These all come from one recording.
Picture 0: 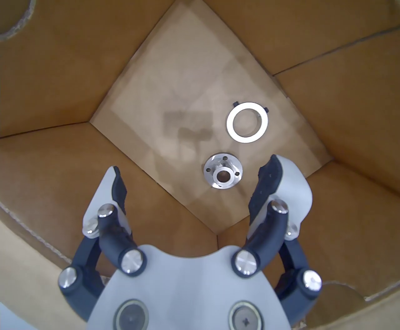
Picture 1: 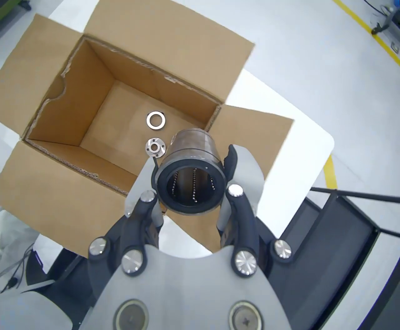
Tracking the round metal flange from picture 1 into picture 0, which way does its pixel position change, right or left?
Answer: right
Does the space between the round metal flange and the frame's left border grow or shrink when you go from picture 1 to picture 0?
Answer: grow
